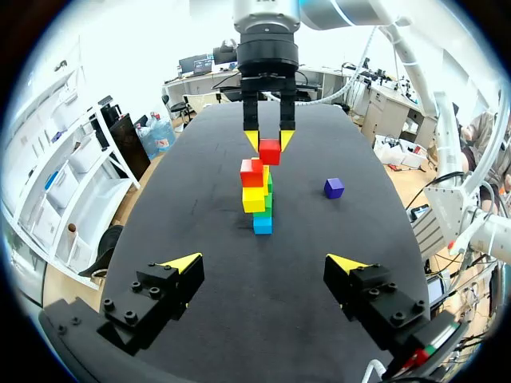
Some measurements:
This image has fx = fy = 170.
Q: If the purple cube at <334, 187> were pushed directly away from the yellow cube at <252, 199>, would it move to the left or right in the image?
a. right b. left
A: a
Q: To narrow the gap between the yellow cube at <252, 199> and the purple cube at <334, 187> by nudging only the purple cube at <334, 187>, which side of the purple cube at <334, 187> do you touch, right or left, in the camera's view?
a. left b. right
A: b
